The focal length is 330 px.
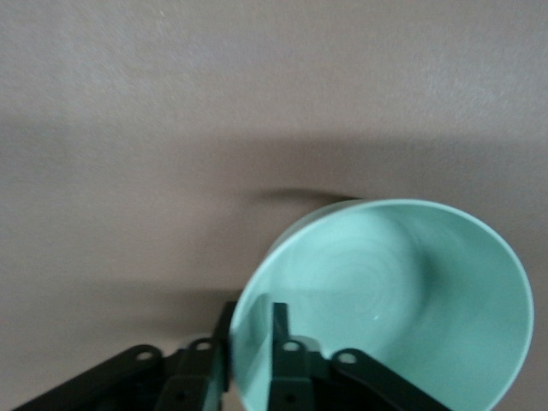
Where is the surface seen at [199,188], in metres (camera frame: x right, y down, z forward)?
(-0.036, -0.010, 0.155)

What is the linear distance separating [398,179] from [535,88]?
0.237 feet

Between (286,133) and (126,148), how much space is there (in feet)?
0.238

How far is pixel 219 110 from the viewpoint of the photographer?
0.147 metres

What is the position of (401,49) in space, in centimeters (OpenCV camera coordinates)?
(5.4, -6.9, 14.3)

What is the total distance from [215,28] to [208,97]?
0.028m

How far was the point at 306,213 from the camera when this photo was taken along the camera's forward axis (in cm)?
16.1

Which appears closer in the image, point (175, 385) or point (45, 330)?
point (175, 385)

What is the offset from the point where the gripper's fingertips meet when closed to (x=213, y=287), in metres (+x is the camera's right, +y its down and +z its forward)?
(-0.022, -0.022, 0.005)

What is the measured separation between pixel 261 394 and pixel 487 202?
0.458ft

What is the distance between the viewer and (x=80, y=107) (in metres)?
0.143

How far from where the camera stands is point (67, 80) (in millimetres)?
140

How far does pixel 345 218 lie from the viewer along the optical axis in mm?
159

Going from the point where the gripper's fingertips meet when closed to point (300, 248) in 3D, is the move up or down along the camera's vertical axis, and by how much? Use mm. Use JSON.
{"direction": "up", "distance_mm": 43}

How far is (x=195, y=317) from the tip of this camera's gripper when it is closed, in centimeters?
3.4

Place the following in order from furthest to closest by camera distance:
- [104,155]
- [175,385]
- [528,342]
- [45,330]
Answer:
[45,330] → [104,155] → [528,342] → [175,385]

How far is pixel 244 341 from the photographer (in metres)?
0.136

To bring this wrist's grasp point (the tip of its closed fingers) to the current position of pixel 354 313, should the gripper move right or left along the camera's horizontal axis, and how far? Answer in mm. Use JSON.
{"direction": "right", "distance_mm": 51}

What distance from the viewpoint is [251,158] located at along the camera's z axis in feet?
0.501

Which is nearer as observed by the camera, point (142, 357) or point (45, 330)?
point (142, 357)

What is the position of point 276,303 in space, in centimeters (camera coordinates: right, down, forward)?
(0.0, 4.6, 16.1)

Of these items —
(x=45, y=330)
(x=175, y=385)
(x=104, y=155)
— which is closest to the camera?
(x=175, y=385)

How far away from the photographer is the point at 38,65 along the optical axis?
0.454 feet

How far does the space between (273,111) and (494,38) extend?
0.101 meters

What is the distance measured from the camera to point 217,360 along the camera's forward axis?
11.2 cm
